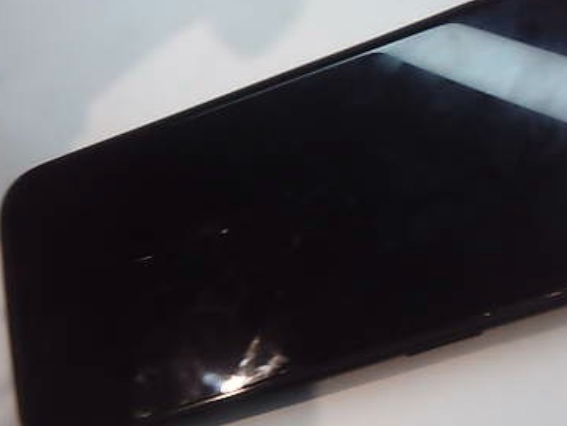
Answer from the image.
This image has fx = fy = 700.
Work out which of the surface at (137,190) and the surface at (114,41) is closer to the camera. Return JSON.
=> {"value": "surface at (137,190)"}
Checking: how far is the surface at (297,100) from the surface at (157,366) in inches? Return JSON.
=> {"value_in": 3.1}
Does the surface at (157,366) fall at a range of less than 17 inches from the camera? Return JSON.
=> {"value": true}
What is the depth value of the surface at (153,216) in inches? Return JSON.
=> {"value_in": 7.4}
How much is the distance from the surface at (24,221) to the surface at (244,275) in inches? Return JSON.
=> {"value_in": 2.7}
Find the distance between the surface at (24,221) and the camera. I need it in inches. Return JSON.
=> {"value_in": 7.8}
